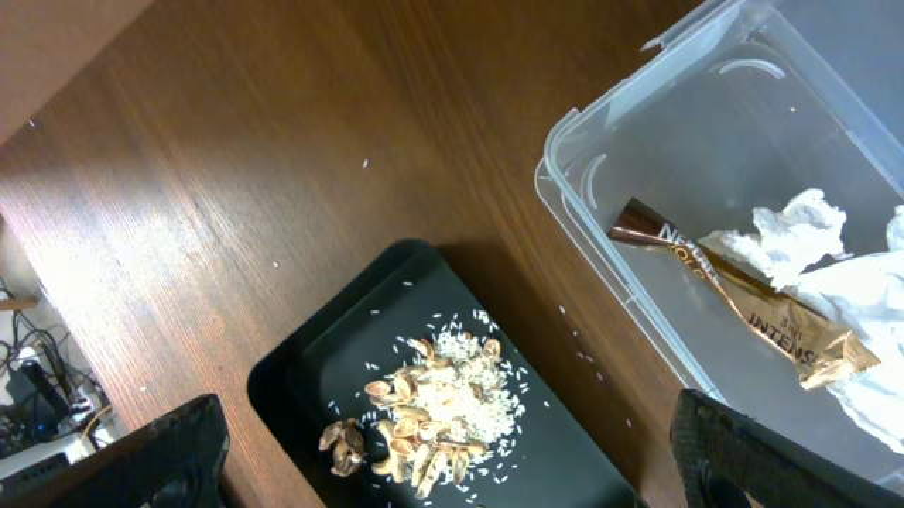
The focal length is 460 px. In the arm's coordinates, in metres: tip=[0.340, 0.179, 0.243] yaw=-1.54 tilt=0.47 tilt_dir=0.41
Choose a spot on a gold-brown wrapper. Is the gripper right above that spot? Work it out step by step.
Gold-brown wrapper: at (821, 345)
Going straight down, the gripper lands at: (515, 294)
Gap right in the image: about 0.185 m
Gap up in the image: about -0.023 m
Image right, in the arm's axes = (cos(yaw), sin(yaw)) = (cos(-1.54), sin(-1.54)) = (0.031, -1.000)
Image up, in the arm's axes = (-sin(yaw), cos(yaw)) = (1.000, 0.031)
Move = gap right * image right + gap up * image up = 0.185 * (0.031, -1.000) + (-0.023) * (1.000, 0.031) = (-0.017, -0.186) m
Target = tip + move = (0.340, 0.179) + (-0.017, -0.186) = (0.323, -0.007) m
Length of the move = sqrt((-0.017)^2 + (-0.186)^2) = 0.187 m
Lined up (within 0.02 m)? 0.187 >= 0.02, so no
